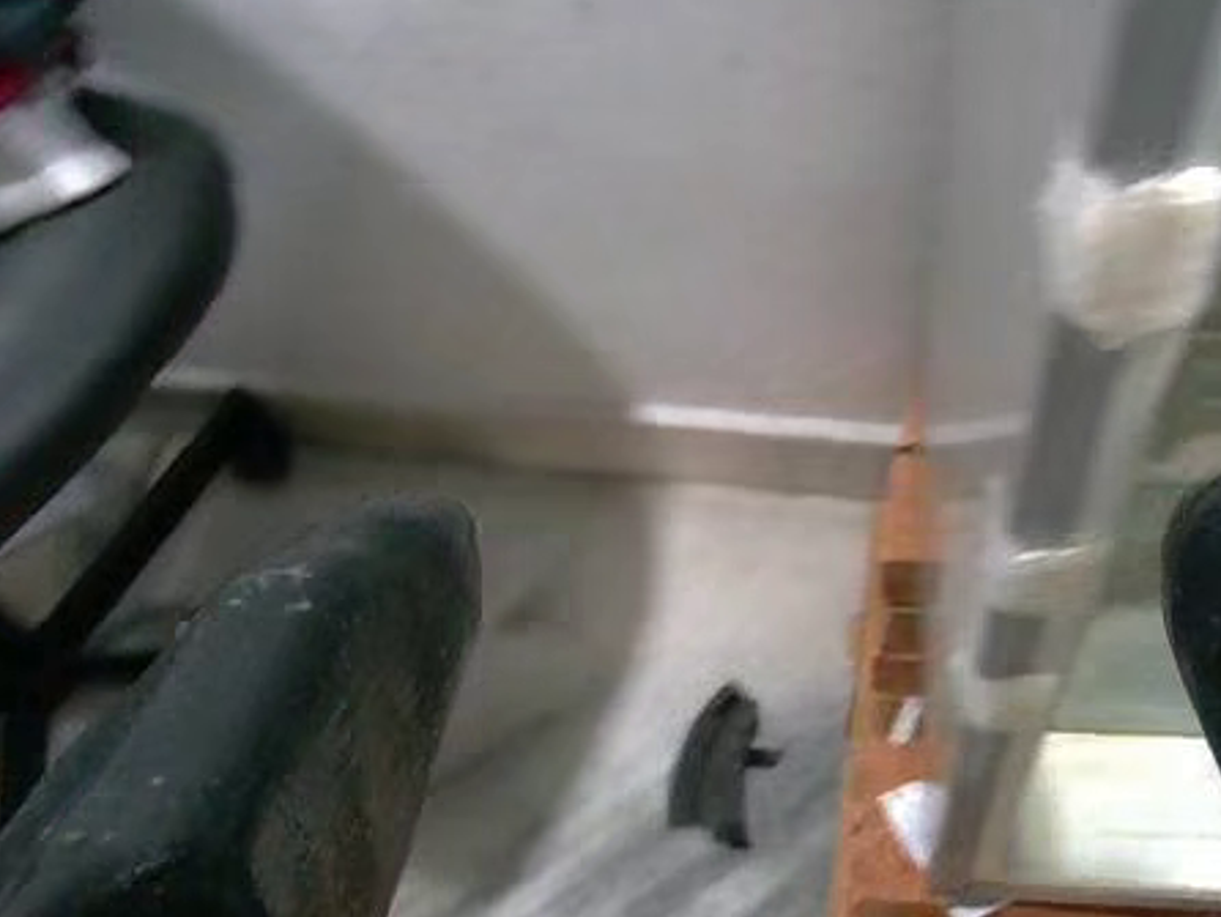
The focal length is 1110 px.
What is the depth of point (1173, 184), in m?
0.221
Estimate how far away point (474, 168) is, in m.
0.817
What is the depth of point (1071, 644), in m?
0.365
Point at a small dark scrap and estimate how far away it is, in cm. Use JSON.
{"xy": [726, 762], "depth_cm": 87.1}
